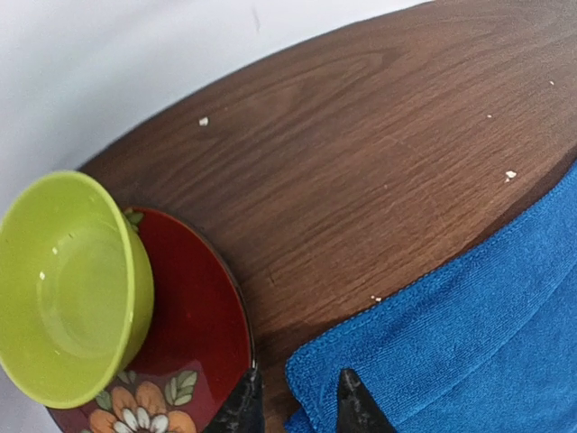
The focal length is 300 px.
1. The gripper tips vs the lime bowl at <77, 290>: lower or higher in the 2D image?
Lower.
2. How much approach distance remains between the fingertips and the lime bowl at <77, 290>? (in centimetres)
5.2 cm.
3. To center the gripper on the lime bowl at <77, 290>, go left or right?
Left.
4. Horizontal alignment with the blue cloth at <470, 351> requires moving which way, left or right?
Right.
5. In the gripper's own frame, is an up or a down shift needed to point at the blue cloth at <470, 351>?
Down.
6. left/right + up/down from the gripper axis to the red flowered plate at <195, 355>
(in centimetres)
Left: 5.4 cm / down: 3.4 cm.
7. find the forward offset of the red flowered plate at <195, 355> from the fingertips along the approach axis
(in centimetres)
3.9 cm.
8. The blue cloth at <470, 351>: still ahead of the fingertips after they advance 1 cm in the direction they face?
Yes.
